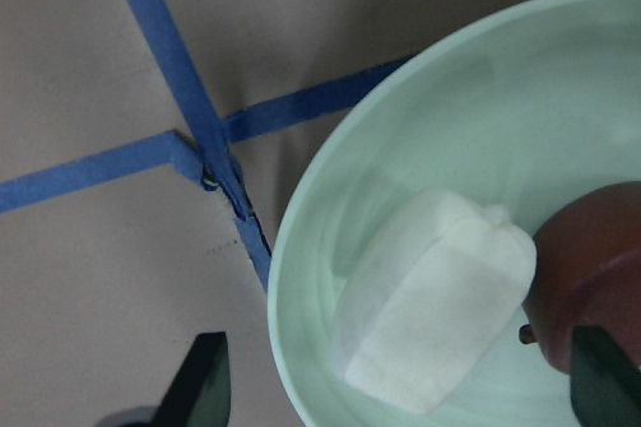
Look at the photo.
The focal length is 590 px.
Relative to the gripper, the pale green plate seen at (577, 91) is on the right.
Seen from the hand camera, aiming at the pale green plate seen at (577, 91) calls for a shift up.
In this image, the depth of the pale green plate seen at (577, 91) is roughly 17.3 cm.
